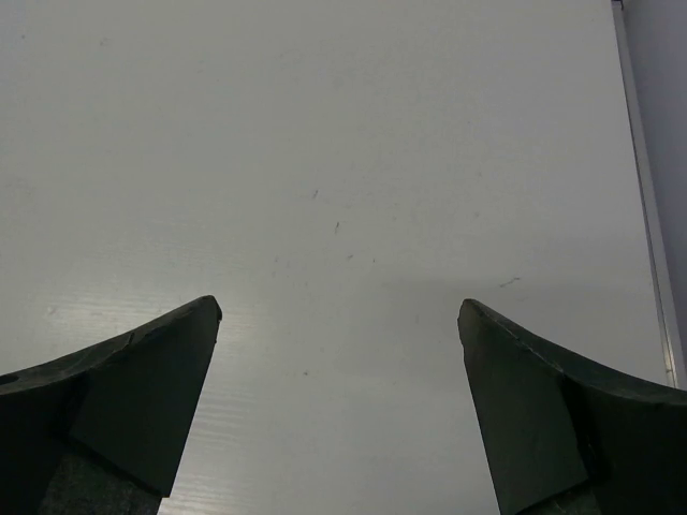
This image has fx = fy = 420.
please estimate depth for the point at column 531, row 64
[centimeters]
About 41.5 centimeters.
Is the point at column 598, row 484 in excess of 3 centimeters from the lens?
Yes.
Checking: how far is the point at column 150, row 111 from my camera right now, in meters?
About 0.395 meters.
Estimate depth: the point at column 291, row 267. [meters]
About 0.348 meters.
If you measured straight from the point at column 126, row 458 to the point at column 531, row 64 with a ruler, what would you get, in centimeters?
About 45.9 centimeters.
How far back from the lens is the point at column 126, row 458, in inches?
About 3.6 inches.
